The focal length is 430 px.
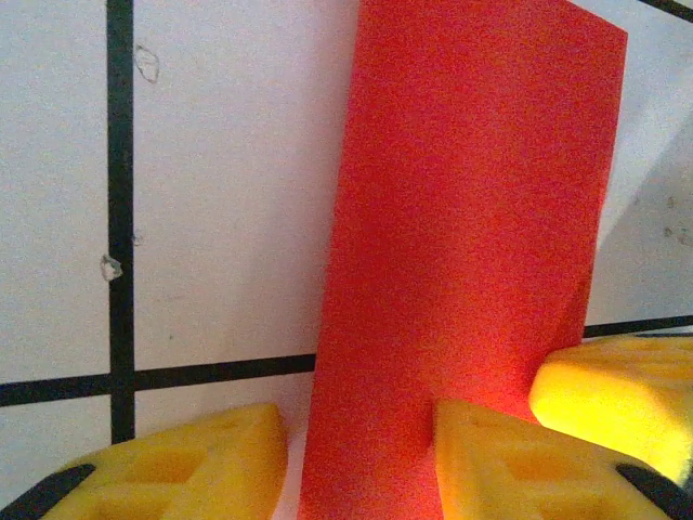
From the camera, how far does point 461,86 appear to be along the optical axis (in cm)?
9.8

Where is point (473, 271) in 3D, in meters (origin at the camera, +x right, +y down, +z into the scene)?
(0.032, 0.002, 0.105)

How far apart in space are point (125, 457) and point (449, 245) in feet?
0.252

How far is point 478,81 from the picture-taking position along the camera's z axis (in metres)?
0.100

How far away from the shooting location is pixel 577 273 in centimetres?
12.4

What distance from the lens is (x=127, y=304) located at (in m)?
0.076

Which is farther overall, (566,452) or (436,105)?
(436,105)

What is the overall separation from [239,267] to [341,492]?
0.056 m

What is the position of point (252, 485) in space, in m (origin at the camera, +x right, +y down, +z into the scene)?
(-0.017, 0.040, 0.077)

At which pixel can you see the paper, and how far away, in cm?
[466, 238], 10.3 cm

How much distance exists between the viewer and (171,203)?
0.252 feet

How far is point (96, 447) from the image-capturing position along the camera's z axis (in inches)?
3.01

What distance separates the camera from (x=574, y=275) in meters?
0.123

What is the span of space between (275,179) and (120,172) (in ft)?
0.090

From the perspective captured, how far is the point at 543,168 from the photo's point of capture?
0.112 m

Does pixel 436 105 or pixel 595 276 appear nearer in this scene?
pixel 436 105

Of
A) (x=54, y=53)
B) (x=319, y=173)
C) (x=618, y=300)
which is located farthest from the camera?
(x=618, y=300)
